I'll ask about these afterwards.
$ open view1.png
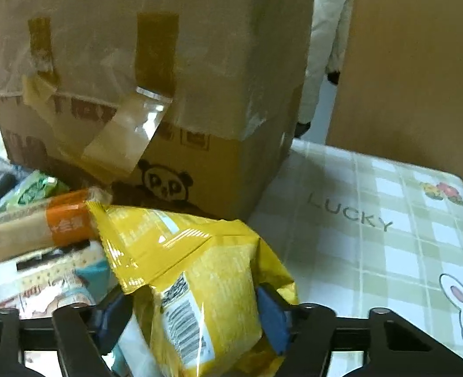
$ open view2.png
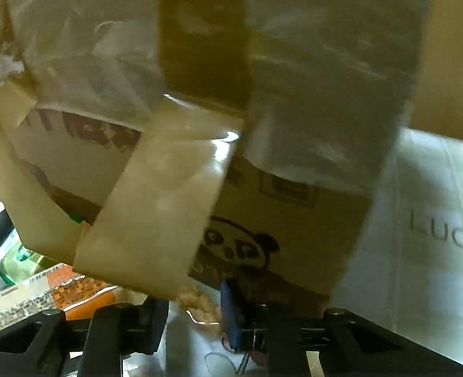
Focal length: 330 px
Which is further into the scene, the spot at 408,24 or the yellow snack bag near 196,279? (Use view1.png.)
the spot at 408,24
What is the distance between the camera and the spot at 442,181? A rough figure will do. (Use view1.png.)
17 inches
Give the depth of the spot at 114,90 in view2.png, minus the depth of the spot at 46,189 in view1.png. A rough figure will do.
-7 inches
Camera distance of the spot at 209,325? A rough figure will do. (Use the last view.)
7 inches
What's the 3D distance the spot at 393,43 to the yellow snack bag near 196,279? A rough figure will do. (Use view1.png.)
21 inches
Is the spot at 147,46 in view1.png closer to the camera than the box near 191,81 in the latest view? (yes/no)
no
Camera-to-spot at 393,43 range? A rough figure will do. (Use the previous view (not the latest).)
19 inches
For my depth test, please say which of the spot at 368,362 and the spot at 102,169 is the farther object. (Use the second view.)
the spot at 102,169
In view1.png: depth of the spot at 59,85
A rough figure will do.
9 inches
